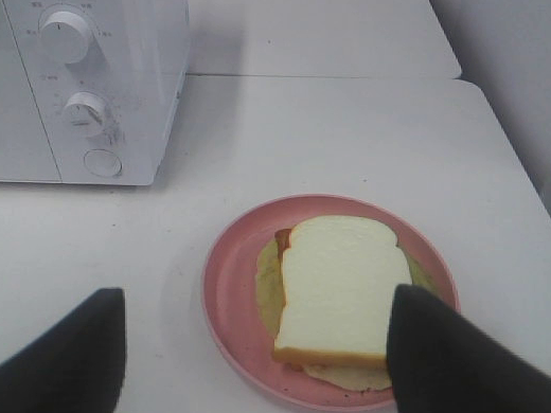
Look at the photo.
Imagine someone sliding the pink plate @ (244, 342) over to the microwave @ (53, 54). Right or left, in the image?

left

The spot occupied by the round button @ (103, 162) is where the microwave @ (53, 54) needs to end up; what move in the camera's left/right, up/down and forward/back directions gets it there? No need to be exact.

1 centimeter right, 8 centimeters down, 10 centimeters forward

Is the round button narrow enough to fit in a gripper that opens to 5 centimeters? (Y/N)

Y

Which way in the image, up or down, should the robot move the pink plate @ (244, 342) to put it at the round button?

up

